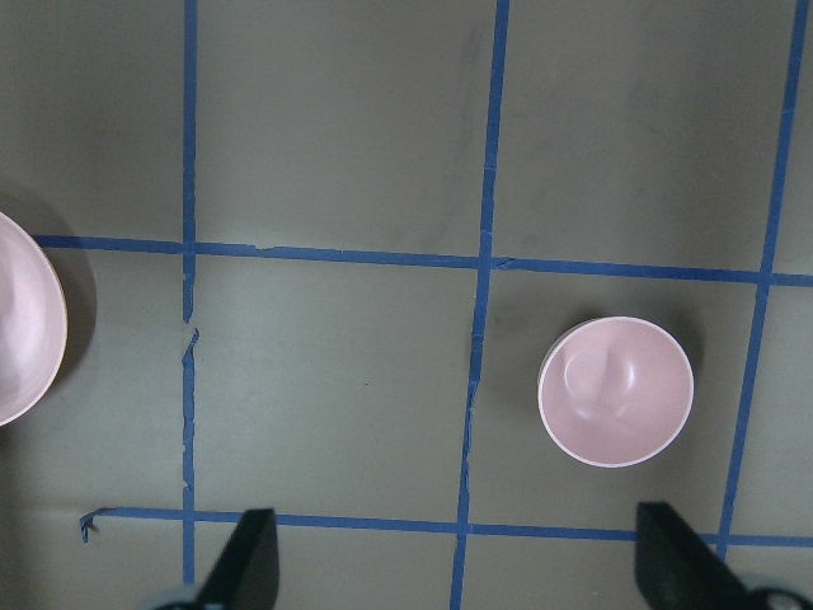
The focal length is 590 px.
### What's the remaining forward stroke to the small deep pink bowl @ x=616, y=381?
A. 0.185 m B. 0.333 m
B

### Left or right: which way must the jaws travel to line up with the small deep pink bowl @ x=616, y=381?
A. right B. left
A

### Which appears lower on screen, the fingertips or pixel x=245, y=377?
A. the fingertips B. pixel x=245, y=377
A

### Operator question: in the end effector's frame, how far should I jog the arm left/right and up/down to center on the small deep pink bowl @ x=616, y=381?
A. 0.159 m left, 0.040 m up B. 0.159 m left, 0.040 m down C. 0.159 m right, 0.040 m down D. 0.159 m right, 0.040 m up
C

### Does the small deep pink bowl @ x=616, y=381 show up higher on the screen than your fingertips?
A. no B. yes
B

